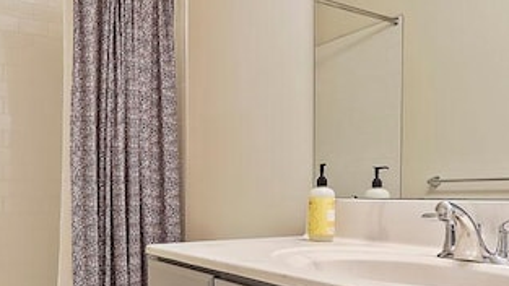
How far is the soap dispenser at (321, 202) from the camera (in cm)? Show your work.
Edges: (323, 163), (320, 241)
Physical size ≈ 20.9 cm
Apparent size = sqrt((323 - 320)^2 + (241 - 163)^2) = 78 px
Focal length ≈ 510 px
Depth = focal length * physical size / apparent size = 510 * 20.9 / 78 = 136.7 cm
